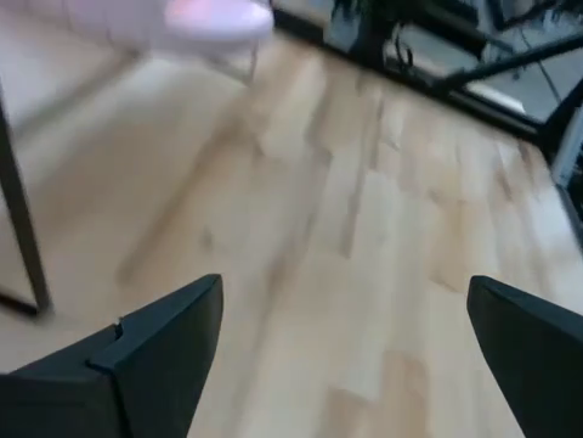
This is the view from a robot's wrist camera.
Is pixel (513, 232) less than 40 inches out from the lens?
Yes

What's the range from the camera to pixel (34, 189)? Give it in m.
Approximately 0.314 meters.

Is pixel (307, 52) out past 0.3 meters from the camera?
Yes

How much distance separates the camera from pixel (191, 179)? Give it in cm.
Approximately 37.2 centimeters.

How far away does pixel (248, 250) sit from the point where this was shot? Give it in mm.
334 millimeters from the camera.

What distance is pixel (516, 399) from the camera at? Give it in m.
Its depth is about 0.083 meters.

